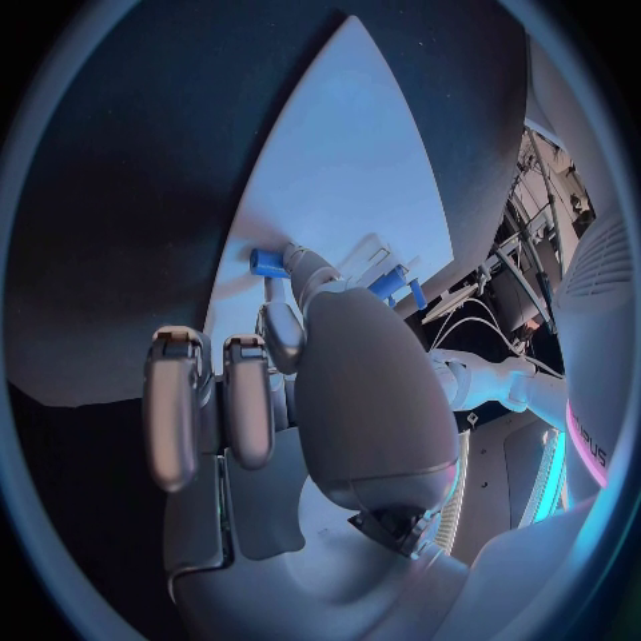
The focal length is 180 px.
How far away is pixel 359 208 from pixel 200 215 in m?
0.104

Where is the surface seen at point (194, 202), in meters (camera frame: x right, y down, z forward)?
(-0.062, -0.048, 0.072)

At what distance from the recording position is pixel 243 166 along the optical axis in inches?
2.78

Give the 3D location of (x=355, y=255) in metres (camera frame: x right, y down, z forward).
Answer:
(0.037, -0.048, 0.160)

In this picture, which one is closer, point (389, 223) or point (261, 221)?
point (261, 221)

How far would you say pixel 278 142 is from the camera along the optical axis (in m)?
0.065

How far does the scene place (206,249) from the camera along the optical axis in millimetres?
98

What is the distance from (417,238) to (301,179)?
0.160 m

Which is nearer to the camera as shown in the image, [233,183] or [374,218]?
[233,183]

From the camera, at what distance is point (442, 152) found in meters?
0.094

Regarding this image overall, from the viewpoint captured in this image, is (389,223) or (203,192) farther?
(389,223)

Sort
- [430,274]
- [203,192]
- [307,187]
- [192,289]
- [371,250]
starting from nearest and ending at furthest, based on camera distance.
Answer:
[203,192], [307,187], [192,289], [371,250], [430,274]

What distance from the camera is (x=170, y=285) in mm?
103

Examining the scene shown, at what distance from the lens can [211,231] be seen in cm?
9.1

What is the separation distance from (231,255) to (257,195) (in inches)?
1.57

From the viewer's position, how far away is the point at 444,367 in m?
0.330

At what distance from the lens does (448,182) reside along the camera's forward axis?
0.122 m

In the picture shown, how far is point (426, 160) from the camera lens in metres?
0.097

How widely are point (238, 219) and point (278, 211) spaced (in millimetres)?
24

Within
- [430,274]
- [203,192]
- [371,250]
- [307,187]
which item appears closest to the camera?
[203,192]

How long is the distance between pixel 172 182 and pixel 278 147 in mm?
51

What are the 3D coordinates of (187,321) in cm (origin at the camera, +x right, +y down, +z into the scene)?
(-12.0, 0.1, 14.4)

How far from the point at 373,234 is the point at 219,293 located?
13.7 centimetres
